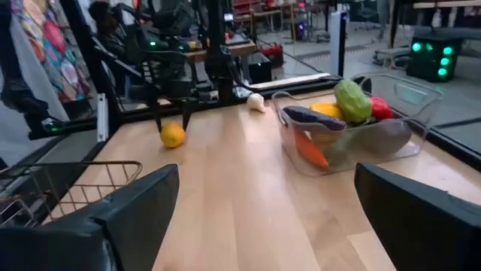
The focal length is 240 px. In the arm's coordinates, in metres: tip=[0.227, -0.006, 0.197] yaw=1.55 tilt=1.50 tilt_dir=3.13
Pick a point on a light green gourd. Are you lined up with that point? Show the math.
Light green gourd: at (355, 105)
Going straight down, the gripper lands: below the picture
Gap right in the picture ≈ 0.180 m
Gap up in the picture ≈ 0.318 m
Picture right, in the arm's axes = (cos(yaw), sin(yaw)) = (cos(1.55), sin(1.55)) = (0.021, 1.000)
Picture up, in the arm's axes = (-sin(yaw), cos(yaw)) = (-1.000, 0.021)
Move = gap right * picture right + gap up * picture up = 0.180 * (0.021, 1.000) + 0.318 * (-1.000, 0.021) = (-0.314, 0.187) m
New position = tip + move = (0.227, -0.006) + (-0.314, 0.187) = (-0.087, 0.181) m
Distance to move = sqrt((-0.314)^2 + 0.187^2) = 0.365 m
Lined up (within 0.02 m)? 0.365 >= 0.02, so no
